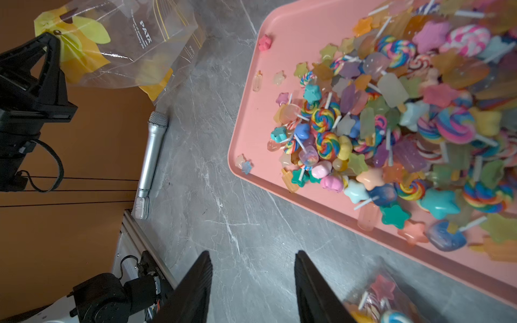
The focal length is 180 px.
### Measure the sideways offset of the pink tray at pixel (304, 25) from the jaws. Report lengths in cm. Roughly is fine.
Roughly 8 cm to the right for the pink tray.

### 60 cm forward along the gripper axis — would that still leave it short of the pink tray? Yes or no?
no

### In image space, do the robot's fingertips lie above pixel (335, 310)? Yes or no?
Yes.

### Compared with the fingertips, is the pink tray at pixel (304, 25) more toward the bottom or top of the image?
The pink tray at pixel (304, 25) is closer to the top edge than the fingertips.

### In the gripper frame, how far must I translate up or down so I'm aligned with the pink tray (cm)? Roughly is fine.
A correction of 13 cm up.

